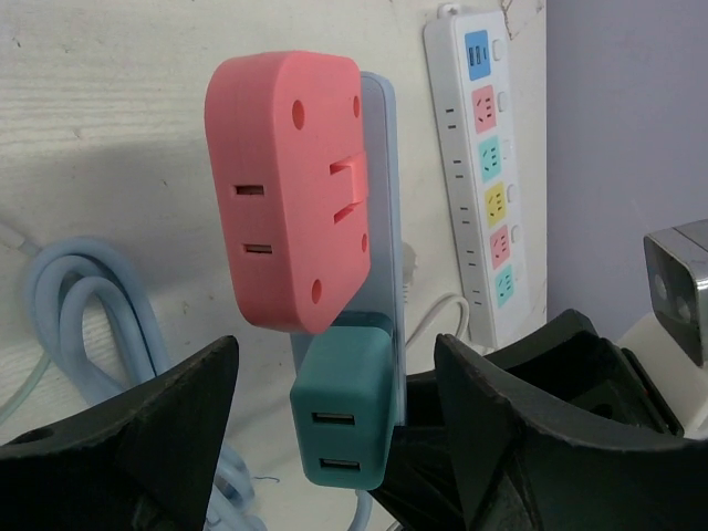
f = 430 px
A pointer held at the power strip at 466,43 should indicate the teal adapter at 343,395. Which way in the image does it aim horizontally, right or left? left
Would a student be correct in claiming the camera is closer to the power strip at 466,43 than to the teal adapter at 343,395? no
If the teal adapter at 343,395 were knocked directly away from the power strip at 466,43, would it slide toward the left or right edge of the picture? left
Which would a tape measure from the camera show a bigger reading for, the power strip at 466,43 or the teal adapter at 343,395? the power strip
